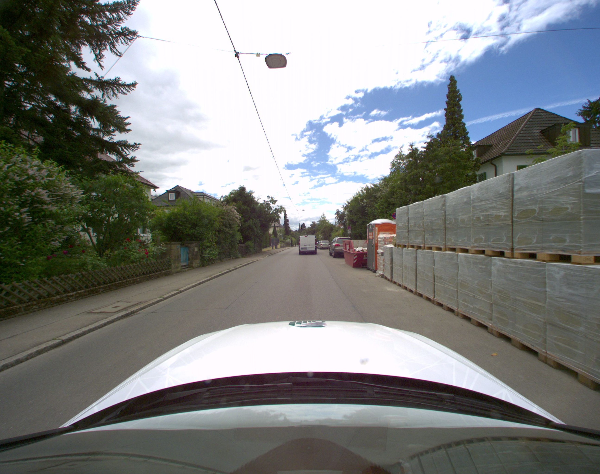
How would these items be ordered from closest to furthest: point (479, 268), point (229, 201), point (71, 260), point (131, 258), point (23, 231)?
point (479, 268), point (23, 231), point (71, 260), point (131, 258), point (229, 201)

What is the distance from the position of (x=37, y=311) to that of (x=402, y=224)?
30.0 feet

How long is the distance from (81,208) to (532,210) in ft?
31.0

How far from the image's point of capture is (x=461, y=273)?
425 cm

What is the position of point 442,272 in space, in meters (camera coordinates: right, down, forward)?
(2.98, 0.79, 4.85)

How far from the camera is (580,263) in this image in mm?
2426

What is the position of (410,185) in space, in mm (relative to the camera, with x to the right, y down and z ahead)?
(6301, -2922, 13373)

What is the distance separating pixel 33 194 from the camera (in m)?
4.76

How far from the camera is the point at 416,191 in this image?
1311 centimetres

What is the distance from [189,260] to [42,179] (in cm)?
711

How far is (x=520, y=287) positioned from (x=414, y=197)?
418 inches

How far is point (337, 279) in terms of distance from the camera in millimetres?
8368

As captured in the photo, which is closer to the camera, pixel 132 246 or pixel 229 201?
pixel 132 246

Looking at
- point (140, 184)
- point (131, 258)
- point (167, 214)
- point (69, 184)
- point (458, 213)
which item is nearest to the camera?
point (458, 213)

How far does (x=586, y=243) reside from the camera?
2420 mm

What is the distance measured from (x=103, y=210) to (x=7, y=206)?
219 cm

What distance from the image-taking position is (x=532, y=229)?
287cm

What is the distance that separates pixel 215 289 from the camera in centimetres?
707

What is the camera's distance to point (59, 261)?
20.9 feet

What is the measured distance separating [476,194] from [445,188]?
30.5ft

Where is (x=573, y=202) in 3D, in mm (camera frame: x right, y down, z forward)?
(2894, -348, 2414)

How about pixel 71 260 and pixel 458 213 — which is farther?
pixel 71 260

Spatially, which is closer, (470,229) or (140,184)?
(470,229)
